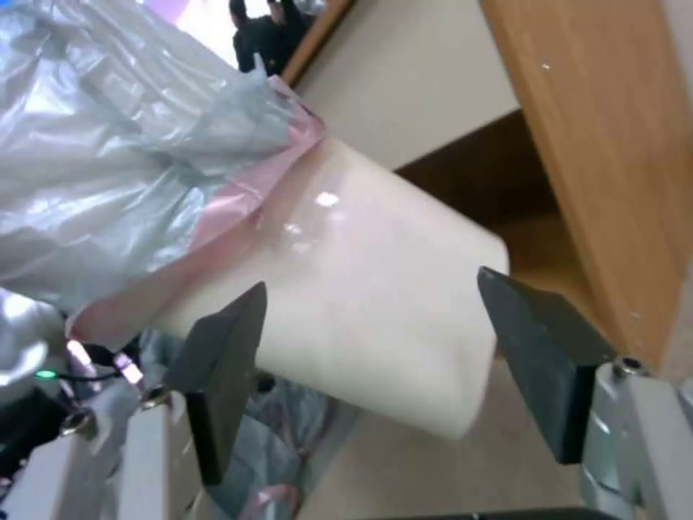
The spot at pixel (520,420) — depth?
466 millimetres or so.
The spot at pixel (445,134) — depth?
405 millimetres or so.
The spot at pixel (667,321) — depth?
419 millimetres or so.
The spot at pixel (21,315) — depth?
384 millimetres or so.
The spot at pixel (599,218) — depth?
369 millimetres or so.
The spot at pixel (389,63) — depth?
398 millimetres or so.
